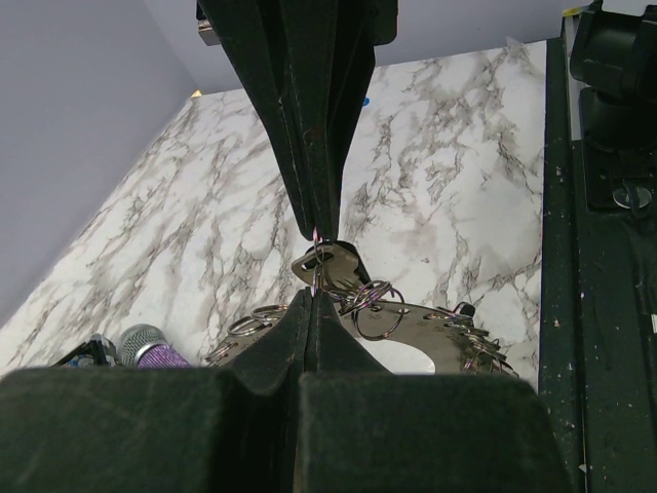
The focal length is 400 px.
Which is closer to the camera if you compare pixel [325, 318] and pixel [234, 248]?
Pixel [325, 318].
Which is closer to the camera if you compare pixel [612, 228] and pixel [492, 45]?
Pixel [612, 228].
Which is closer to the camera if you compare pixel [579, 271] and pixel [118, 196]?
Pixel [579, 271].
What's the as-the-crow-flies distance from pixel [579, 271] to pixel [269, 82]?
35.0 centimeters.
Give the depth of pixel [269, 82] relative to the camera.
11.6 centimeters.
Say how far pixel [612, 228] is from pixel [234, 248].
42.1 centimeters.
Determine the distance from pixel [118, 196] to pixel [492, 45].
70.1 centimeters.
